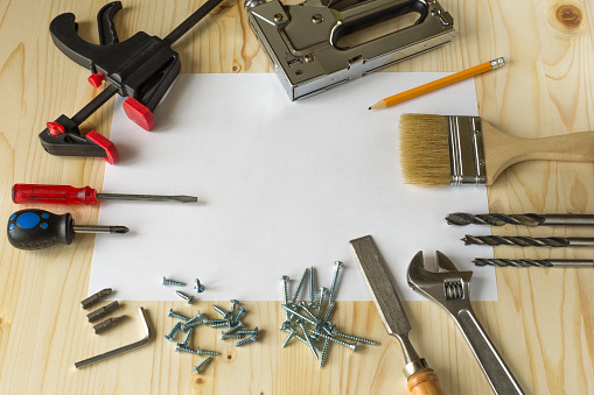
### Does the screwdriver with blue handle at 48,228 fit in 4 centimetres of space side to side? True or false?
True.

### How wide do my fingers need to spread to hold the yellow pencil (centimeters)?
0.6 centimetres.

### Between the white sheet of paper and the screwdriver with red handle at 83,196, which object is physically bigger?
The white sheet of paper.

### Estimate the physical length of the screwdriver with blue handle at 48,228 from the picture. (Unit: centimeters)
8.8 centimetres.

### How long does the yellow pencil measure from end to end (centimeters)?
11.8 centimetres.

